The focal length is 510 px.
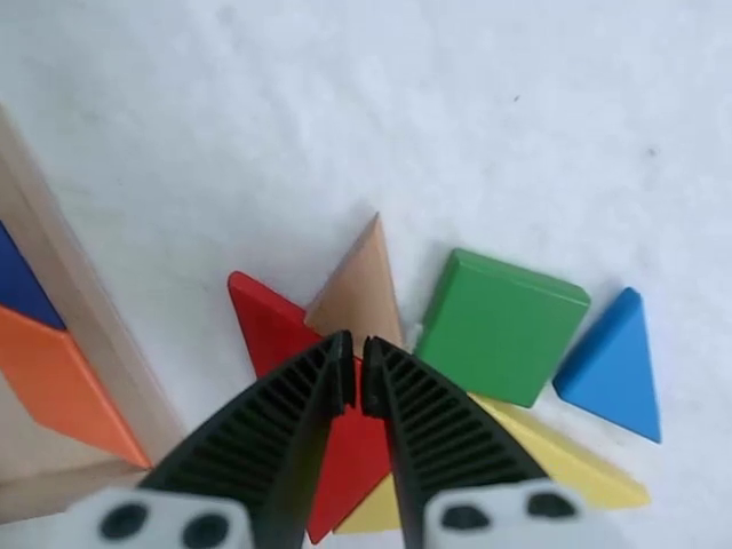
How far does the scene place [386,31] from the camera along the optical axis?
0.113 metres

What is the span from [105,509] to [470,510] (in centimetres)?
5.2

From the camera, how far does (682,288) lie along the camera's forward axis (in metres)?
0.135

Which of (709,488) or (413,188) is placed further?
(709,488)

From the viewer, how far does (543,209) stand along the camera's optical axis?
0.418 feet

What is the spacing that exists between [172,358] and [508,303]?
98 mm

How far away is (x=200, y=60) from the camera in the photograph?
11.7cm

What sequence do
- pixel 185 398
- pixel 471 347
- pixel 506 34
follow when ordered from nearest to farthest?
pixel 506 34
pixel 471 347
pixel 185 398

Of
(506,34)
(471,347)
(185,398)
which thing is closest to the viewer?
(506,34)

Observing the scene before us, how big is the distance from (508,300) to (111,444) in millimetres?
125

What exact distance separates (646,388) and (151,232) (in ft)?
0.449

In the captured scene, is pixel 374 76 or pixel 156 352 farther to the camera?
pixel 156 352

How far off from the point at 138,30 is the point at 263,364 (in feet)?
0.283

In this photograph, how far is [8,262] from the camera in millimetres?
132

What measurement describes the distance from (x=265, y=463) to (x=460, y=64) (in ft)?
0.298

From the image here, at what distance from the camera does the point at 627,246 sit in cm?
13.0

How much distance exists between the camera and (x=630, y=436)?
0.156 m

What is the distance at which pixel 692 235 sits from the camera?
0.128 meters

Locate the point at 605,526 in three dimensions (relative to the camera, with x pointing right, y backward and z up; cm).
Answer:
(3.1, -7.2, -3.5)

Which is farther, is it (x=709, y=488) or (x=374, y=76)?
(x=709, y=488)

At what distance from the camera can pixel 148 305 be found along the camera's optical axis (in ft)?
0.478

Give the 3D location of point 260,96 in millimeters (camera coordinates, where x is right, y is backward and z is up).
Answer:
(-28, -120, 41)

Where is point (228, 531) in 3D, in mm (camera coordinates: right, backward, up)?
(-21, -72, -36)
